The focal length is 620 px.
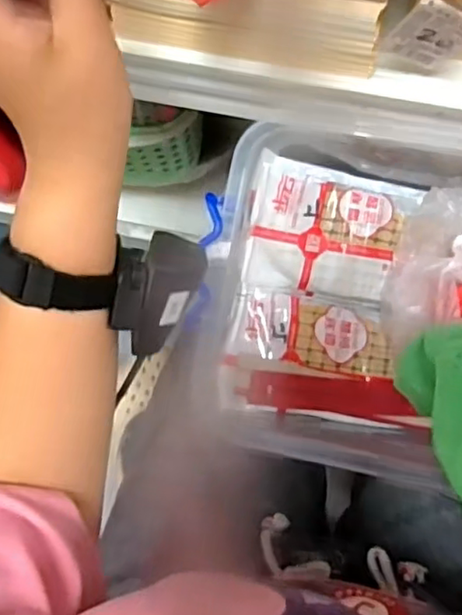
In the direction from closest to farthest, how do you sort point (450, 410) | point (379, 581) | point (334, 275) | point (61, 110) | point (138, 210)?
point (61, 110), point (450, 410), point (379, 581), point (334, 275), point (138, 210)

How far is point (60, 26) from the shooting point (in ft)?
0.868

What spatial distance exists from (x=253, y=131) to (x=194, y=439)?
0.269 metres

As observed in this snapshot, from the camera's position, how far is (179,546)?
53.7 centimetres

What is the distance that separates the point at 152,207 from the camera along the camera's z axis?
2.886 ft

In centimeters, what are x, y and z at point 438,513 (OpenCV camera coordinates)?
(17.5, 17.2, 53.2)

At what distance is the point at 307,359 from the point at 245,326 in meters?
0.063

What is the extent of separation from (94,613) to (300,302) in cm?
29.5

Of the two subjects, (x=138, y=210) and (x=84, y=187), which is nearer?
(x=84, y=187)

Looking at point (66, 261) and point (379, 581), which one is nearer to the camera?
point (66, 261)

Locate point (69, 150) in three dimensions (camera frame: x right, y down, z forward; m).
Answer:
(-0.076, -0.075, 0.292)

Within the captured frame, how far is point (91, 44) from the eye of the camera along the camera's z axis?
27.1 centimetres

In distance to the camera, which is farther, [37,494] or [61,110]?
[37,494]

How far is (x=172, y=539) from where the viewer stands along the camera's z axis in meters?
0.537

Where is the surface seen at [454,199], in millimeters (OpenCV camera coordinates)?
(182, -88, 482)

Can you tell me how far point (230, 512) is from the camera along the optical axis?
55.1 cm

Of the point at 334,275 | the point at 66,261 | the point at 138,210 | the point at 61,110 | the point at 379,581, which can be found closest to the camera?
the point at 61,110

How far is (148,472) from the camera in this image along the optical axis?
560 millimetres

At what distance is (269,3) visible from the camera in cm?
37.8

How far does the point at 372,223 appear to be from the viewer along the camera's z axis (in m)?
0.511

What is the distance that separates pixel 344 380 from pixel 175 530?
0.186 metres

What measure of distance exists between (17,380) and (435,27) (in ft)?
1.057

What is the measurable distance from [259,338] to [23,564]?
24.3 centimetres
